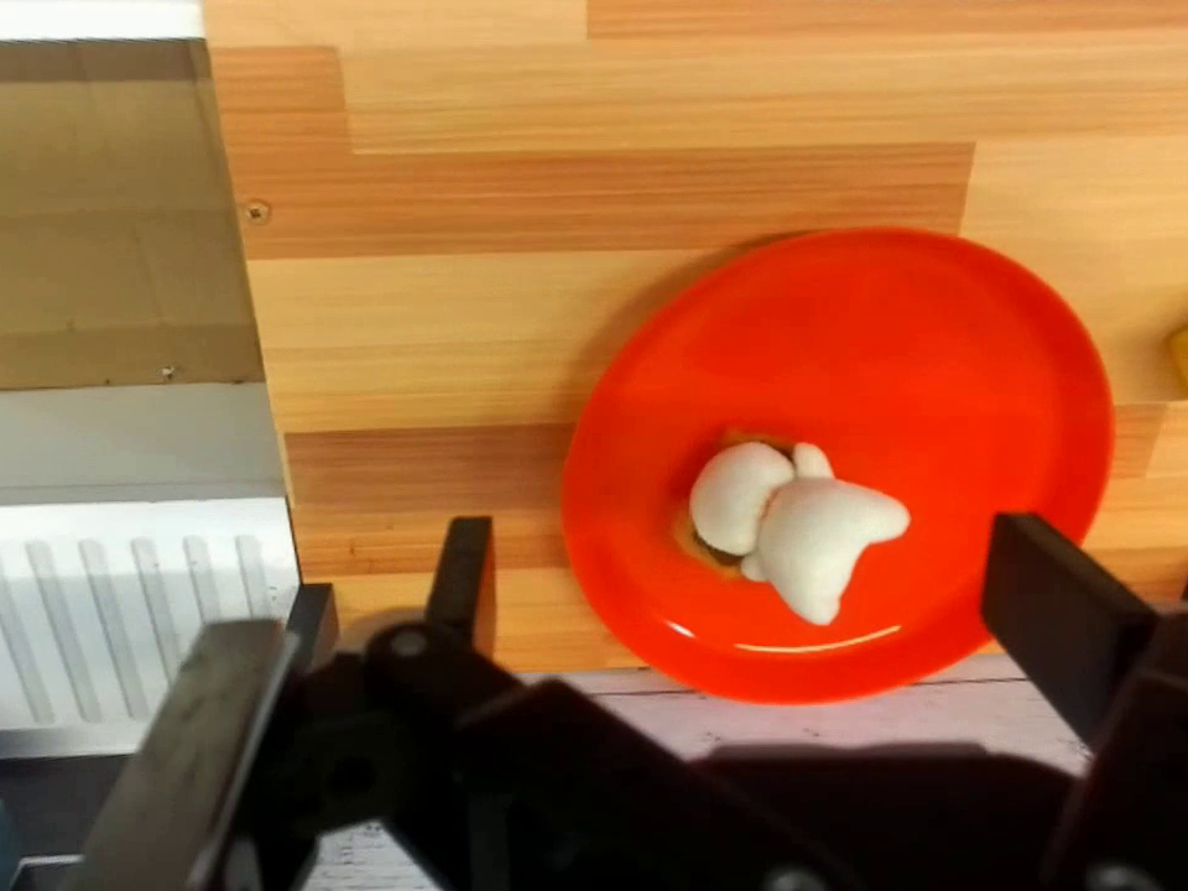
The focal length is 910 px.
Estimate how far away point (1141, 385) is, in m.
0.296
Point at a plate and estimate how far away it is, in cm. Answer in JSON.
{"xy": [869, 342], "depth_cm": 29.5}
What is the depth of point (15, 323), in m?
0.387
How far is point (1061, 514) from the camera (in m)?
0.307
